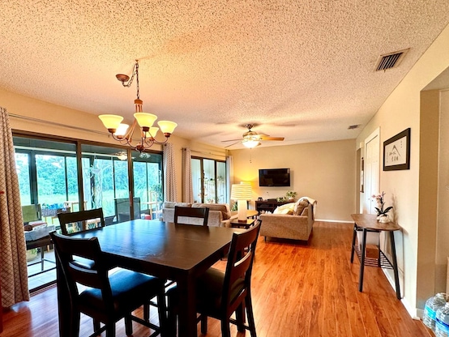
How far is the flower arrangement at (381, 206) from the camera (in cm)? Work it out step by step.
Edge pixels: (378, 193), (386, 216)
True span ~ 33.2 cm
Apparent span = sqrt((386 - 378)**2 + (216 - 193)**2) = 24 px
Focal length ~ 210 px
Depth = focal length * true span / apparent span = 210 * 33.2 / 24 = 290.5 cm
